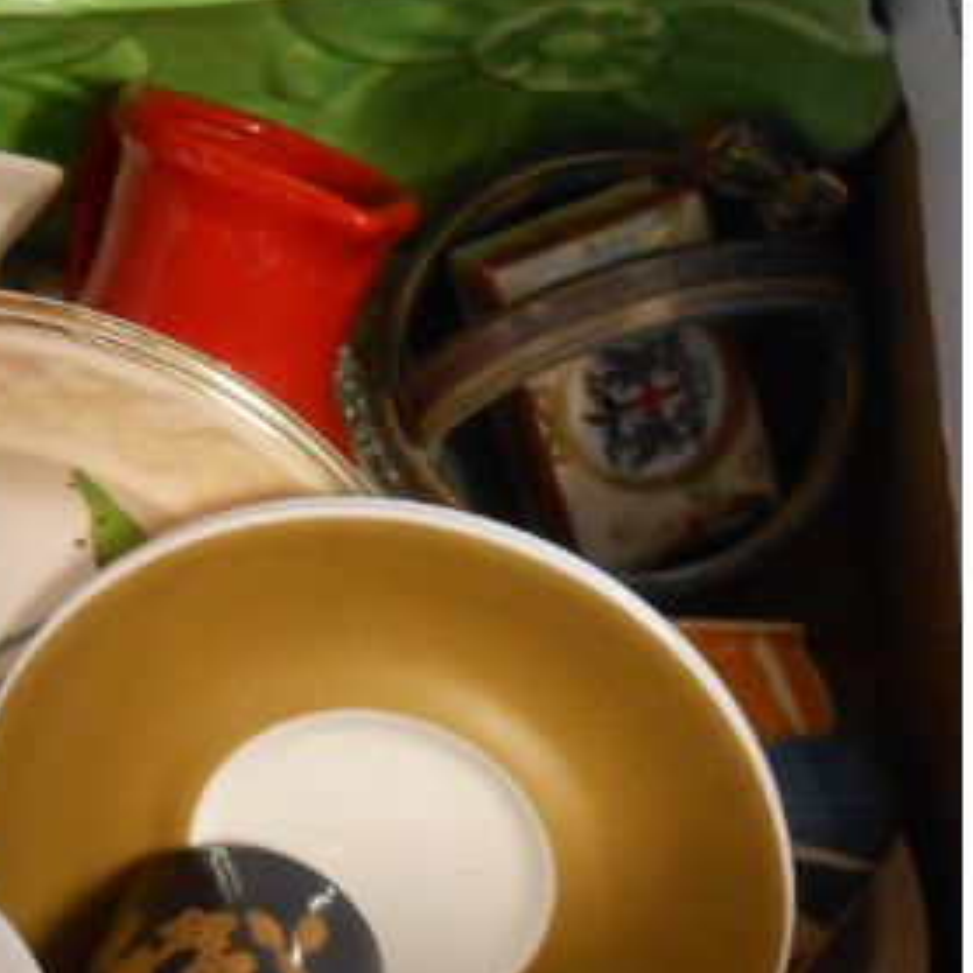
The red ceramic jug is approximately 2.8 inches in width.
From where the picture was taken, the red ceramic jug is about 23.4 inches away.
